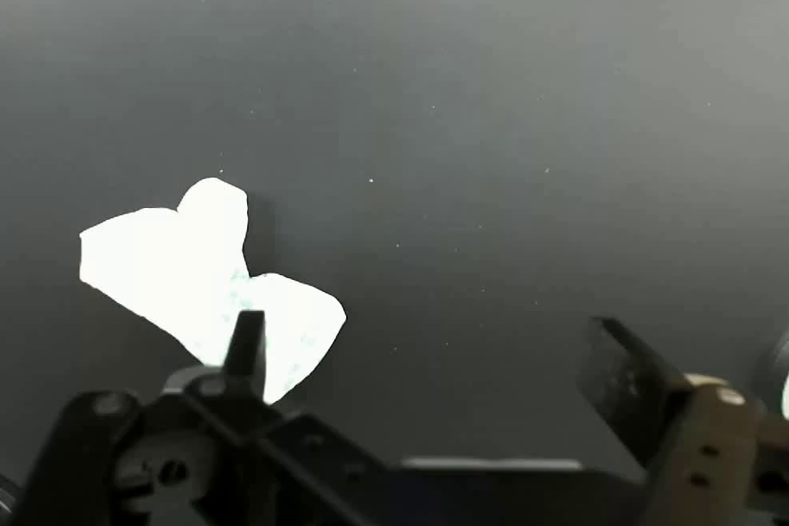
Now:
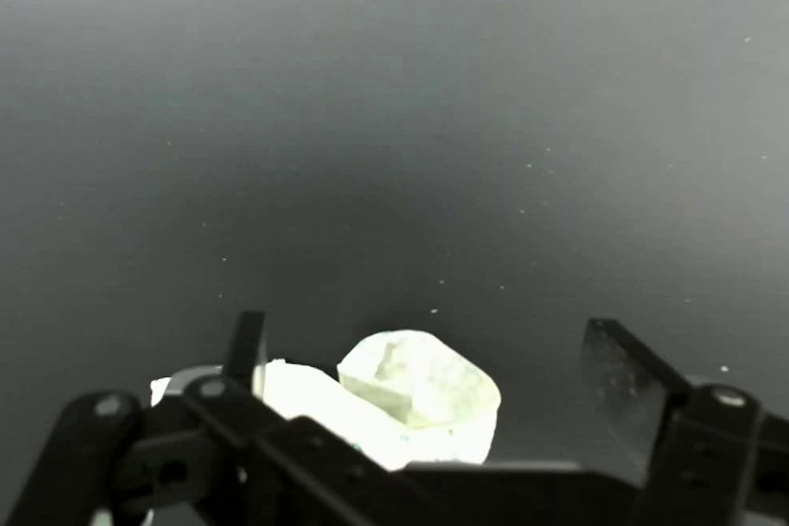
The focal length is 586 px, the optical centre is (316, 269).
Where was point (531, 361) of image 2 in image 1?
[275, 191]
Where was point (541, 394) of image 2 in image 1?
[286, 209]
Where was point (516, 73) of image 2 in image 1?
[230, 44]
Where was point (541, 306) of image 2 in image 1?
[272, 160]
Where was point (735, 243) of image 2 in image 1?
[354, 113]
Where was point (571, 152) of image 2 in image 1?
[265, 78]
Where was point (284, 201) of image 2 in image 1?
[132, 122]
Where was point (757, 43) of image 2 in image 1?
[333, 17]
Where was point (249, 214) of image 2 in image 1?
[115, 132]
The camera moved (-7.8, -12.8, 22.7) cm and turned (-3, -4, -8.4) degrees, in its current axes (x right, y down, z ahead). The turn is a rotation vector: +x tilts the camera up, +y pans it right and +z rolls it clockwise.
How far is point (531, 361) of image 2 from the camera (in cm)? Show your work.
Same point in image 1: (275, 191)
Lens distortion: small
Corrected for the turn = (275, 191) rotated by (3, 4, 8.4) degrees = (330, 158)
Parallax in y = 158 - 361 = -203 px
Pixels from centre = 158 - 269 = -111 px
Depth = (focal length · move down - pixels from centre · move ahead) / parallax = (586 · (-12.8) - (-111) · 22.7) / (-203) = (-7500.8 - (-2519.7)) / (-203) = -4981.1 / (-203) = 24.5 cm
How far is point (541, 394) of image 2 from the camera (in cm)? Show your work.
Same point in image 1: (286, 209)
Lens distortion: small
Corrected for the turn = (286, 209) rotated by (3, 4, 8.4) degrees = (338, 177)
Parallax in y = 177 - 394 = -217 px
Pixels from centre = 177 - 269 = -92 px
Depth = (focal length · move down - pixels from centre · move ahead) / parallax = (586 · (-12.8) - (-92) · 22.7) / (-217) = (-7500.8 - (-2088.4)) / (-217) = -5412.4 / (-217) = 24.9 cm
